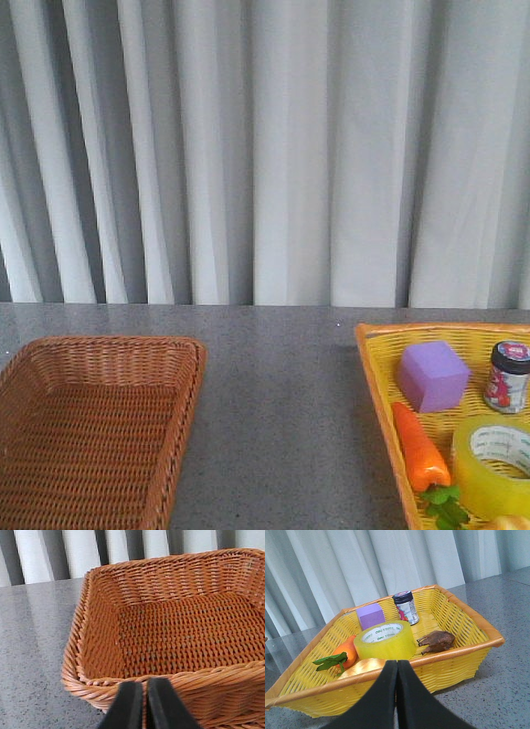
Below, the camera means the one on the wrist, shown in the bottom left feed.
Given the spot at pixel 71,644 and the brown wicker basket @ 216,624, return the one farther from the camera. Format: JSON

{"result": "brown wicker basket @ 216,624"}

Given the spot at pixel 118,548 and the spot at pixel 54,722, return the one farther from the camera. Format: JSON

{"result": "spot at pixel 118,548"}

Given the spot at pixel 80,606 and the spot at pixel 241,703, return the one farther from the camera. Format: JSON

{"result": "spot at pixel 80,606"}

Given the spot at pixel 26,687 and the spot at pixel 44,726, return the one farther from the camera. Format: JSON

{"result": "spot at pixel 26,687"}

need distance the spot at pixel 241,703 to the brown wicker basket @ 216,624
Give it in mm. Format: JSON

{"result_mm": 182}

